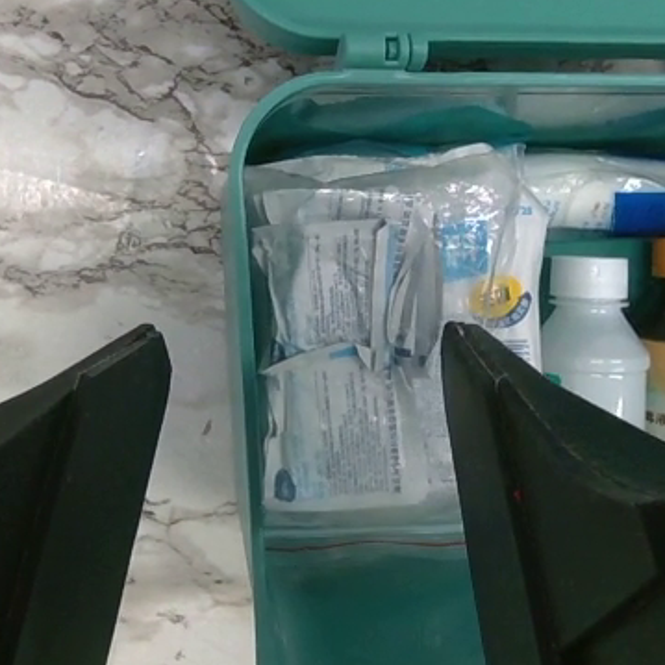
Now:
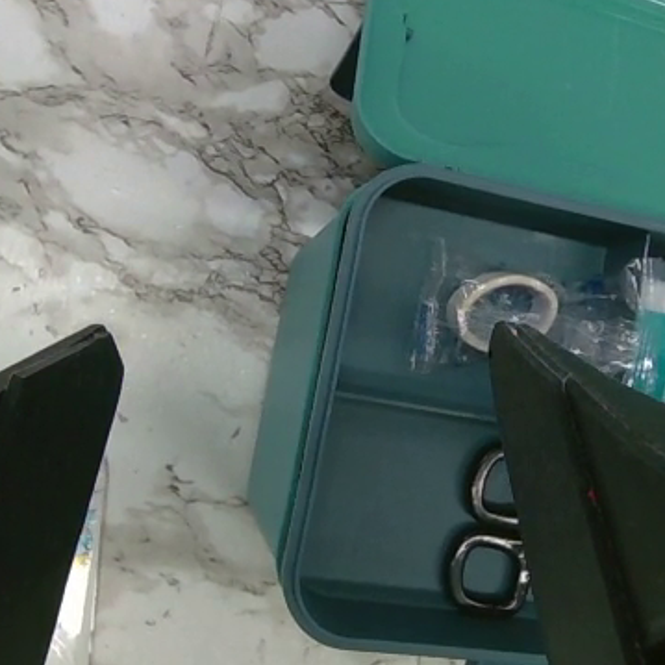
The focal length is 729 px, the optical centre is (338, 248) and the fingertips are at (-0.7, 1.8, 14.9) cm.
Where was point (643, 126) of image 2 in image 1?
out of view
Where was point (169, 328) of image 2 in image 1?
[85, 322]
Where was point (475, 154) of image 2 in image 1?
out of view
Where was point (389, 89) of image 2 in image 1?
out of view
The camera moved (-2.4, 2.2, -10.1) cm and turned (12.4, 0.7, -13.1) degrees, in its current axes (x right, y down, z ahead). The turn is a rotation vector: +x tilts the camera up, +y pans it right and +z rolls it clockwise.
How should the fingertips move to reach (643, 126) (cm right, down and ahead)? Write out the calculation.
In image 1: out of view, so can't triangulate
Estimated depth ≈ 34.5 cm
Right of the camera ≈ 14.6 cm
Down from the camera ≈ -5.8 cm
From the fingertips = (right, down, depth) − fingertips = (14.6, -5.8, 34.5) − (-0.7, 1.8, 14.9) = (15.3, -7.6, 19.6) cm
If I closed now, would that point be between the fingertips? no
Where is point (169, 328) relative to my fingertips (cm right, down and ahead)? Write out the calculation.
In image 1: (85, 322)
Lens distortion: small
Corrected for the turn = (85, 322) rotated by (-12.4, -0.7, 13.1) degrees = (36, 422)
Parallax in x = 36 − 169 = -133 px
Pixels from centre = 36 − 338 = -302 px
Depth = (focal length × move right − pixels from centre × move ahead) ÷ parallax = (729 × (-2.4) − (-302) × (-10.1)) ÷ (-133) = (-1749.6 − 3050.2) ÷ (-133) = -4799.8 ÷ (-133) = 36.1 cm
Right of the camera = (x − centre x) × depth ÷ focal length = (169 − 338) × 36.1 ÷ 729 = -8.4 cm
Down from the camera = (y − centre y) × depth ÷ focal length = (328 − 248) × 36.1 ÷ 729 = 4.0 cm
From the fingertips = (right, down, depth) − fingertips = (-8.4, 4.0, 36.1) − (-0.7, 1.8, 14.9) = (-7.7, 2.2, 21.2) cm
If I closed now, would that point be between the fingertips? no
